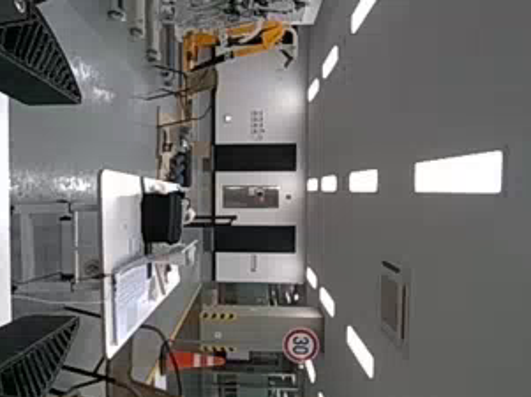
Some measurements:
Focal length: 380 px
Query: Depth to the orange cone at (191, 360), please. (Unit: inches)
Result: approximately 193.1 in
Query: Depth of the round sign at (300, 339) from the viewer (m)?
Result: approximately 5.123 m
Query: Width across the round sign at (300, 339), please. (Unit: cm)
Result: approximately 45.0 cm
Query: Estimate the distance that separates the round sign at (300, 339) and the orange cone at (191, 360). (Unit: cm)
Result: approximately 148.3 cm
